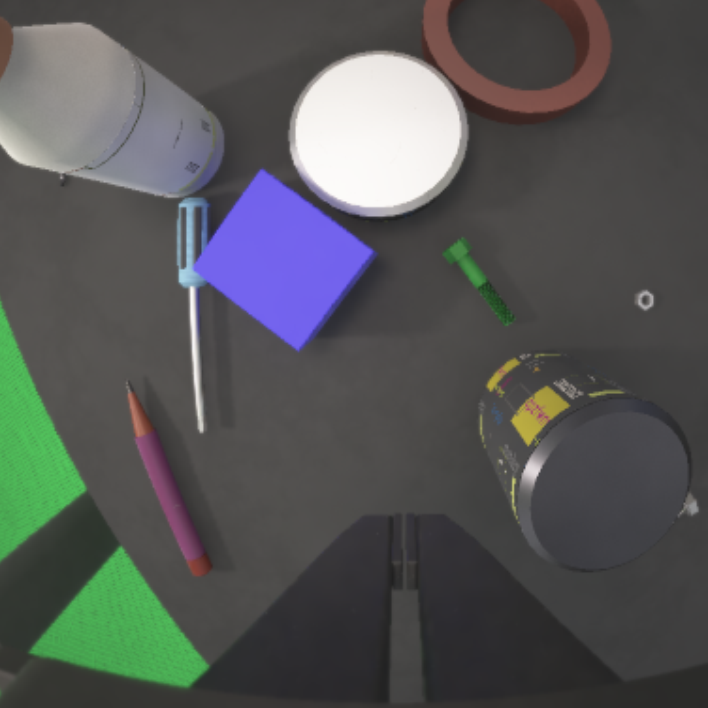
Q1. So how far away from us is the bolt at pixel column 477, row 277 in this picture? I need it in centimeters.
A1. approx. 25.1 cm

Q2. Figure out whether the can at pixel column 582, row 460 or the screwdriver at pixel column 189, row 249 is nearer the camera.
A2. the can

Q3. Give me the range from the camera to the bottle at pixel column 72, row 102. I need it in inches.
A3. approx. 5.3 in

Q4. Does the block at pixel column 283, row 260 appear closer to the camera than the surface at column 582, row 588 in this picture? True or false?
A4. true

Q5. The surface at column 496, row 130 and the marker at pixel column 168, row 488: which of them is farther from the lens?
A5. the marker at pixel column 168, row 488

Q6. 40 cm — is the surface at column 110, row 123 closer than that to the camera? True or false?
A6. true

